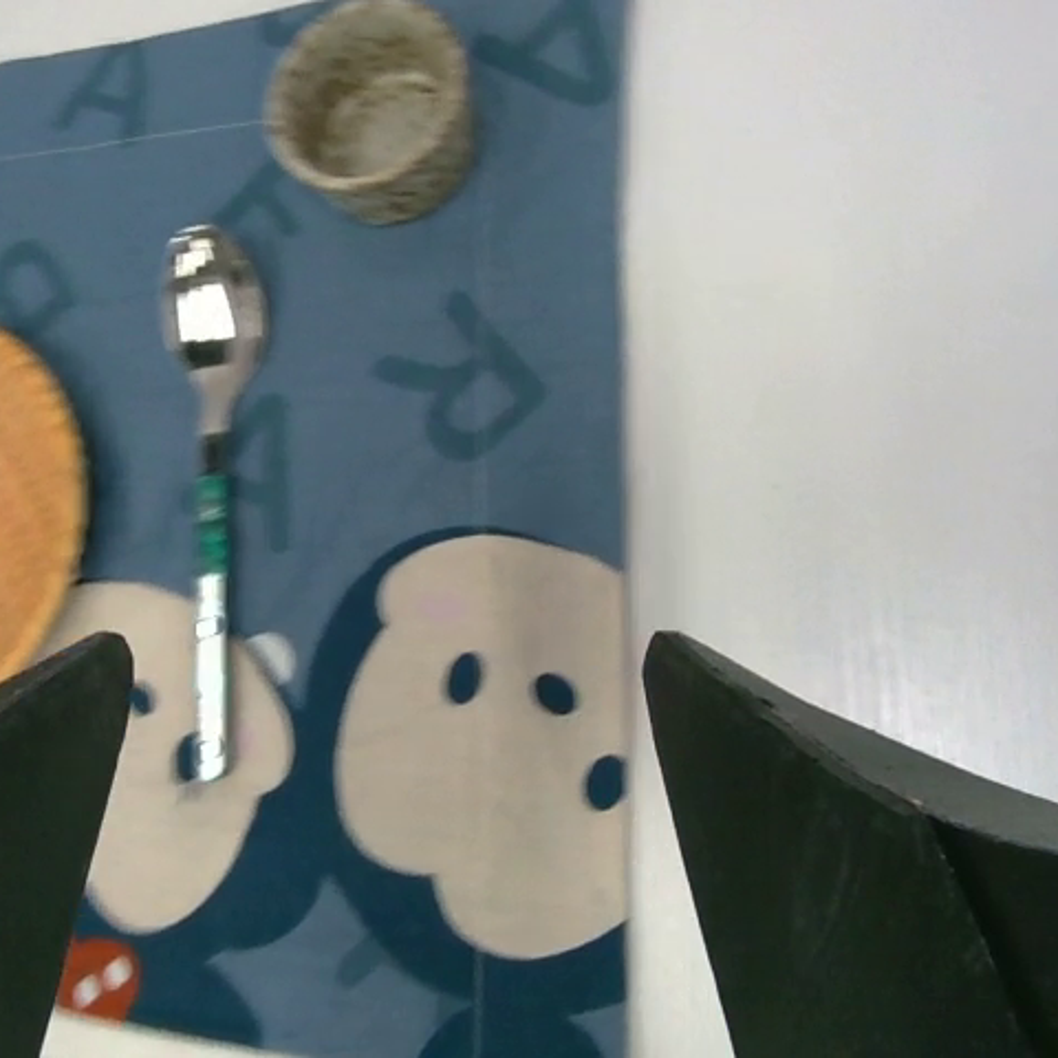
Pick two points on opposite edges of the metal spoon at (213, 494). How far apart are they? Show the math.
Actual size ≈ 21.0 cm
Edges: (213, 228), (213, 779)
Apparent size = 779 - 228 = 551 px
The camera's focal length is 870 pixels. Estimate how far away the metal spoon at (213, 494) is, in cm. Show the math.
Distance from the camera = focal length * actual size / apparent size = 870 * 21.0 / 551 = 33.2 cm
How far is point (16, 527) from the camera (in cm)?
36.0
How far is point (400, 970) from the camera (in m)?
0.296
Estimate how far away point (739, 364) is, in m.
0.288
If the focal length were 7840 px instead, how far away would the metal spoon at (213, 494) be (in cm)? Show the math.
Distance from the camera = focal length * actual size / apparent size = 7840 * 21.0 / 551 = 298.8 cm
